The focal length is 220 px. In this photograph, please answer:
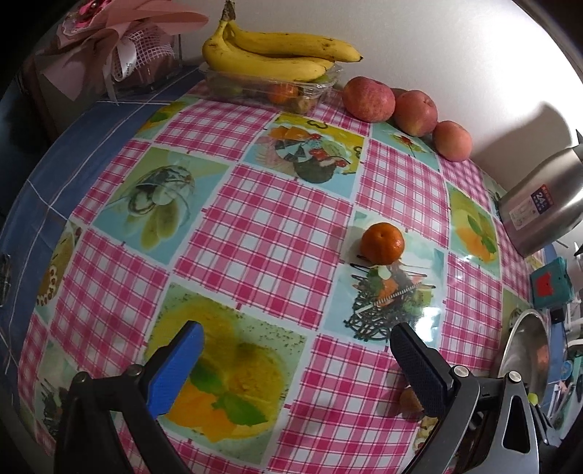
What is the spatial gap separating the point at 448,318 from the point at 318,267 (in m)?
0.148

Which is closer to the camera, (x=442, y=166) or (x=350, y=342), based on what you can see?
(x=350, y=342)

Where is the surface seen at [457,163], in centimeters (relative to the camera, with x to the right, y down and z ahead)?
(28.7, -16.6, 29.5)

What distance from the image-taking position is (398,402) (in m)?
0.149

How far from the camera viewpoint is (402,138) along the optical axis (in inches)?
11.11

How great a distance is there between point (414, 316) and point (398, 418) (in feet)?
0.316

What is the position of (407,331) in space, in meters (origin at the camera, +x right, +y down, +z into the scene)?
(0.054, 0.036, 0.095)

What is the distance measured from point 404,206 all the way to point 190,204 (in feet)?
0.720

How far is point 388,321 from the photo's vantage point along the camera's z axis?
6.91 inches

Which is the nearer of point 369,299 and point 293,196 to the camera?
point 369,299

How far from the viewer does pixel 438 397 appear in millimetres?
58

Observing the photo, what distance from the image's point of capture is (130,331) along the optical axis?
13.8cm

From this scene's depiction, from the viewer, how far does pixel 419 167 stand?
254 mm

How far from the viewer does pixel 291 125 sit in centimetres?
24.5

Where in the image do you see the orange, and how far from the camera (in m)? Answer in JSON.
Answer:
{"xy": [383, 243], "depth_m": 0.170}

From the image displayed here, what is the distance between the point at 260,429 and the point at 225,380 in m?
0.047

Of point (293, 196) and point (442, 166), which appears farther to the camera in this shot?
point (442, 166)

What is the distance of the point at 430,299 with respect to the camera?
0.188m
